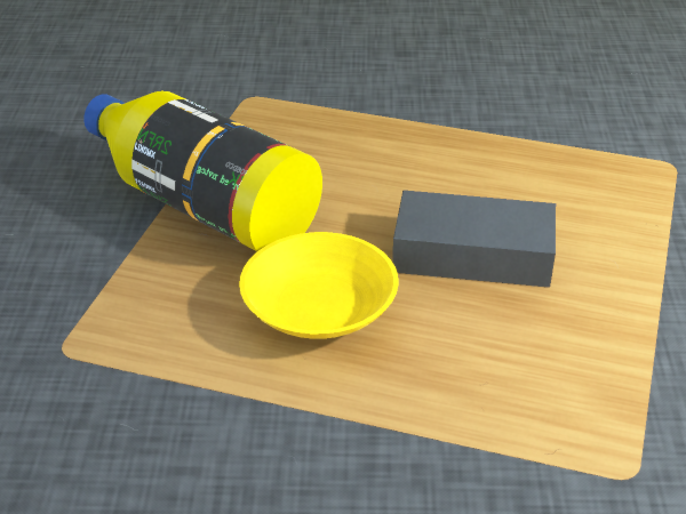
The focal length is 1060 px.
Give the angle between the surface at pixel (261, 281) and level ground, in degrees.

47°

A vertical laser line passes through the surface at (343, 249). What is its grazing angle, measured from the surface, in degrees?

36°

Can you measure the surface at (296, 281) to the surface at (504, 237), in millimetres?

133 mm

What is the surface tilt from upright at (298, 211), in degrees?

0°

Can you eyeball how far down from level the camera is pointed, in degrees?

39°

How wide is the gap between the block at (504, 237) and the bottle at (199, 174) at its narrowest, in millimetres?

52 mm

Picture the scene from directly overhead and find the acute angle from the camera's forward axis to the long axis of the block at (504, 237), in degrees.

81°

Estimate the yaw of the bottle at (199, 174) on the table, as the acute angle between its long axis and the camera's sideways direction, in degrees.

39°

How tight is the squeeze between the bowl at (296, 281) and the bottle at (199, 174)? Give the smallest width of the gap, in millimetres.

6 mm

